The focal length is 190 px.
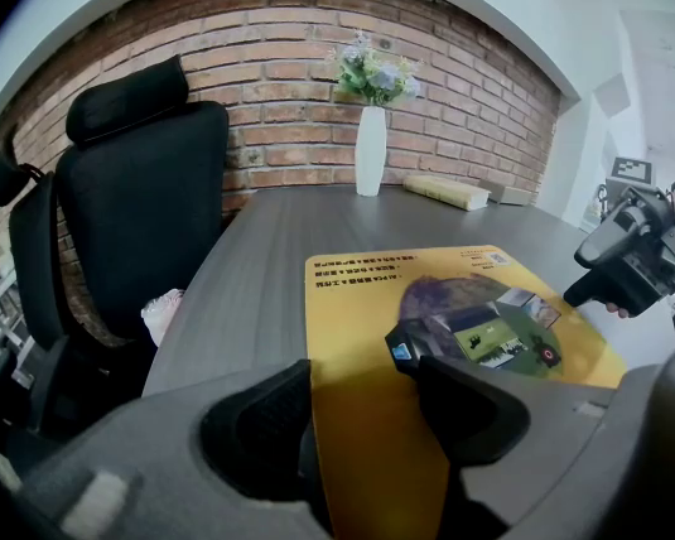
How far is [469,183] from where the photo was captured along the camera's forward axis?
0.616 m

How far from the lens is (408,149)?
521 millimetres

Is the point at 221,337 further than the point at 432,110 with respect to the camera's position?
No

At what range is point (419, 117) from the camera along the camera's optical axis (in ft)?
1.519

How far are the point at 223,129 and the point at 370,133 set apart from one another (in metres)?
0.345

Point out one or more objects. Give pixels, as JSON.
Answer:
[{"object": "black office chair", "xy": [133, 213]}]

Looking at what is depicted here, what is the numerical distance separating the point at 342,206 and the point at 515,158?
0.908 metres

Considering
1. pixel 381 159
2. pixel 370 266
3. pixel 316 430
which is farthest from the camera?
pixel 381 159

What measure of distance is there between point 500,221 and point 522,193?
415mm

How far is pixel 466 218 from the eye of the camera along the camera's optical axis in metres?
0.344

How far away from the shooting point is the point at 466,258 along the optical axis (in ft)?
0.691

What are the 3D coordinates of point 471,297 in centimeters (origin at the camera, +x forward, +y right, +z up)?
(15.3, 12.7, -2.7)

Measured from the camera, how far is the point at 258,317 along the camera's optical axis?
146 mm

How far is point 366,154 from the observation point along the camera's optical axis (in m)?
0.396

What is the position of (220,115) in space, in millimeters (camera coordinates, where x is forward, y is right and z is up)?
(342, -290, 360)

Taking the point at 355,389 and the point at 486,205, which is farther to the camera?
the point at 486,205

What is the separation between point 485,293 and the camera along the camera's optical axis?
0.156 metres

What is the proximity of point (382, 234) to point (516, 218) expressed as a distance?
1.501 ft
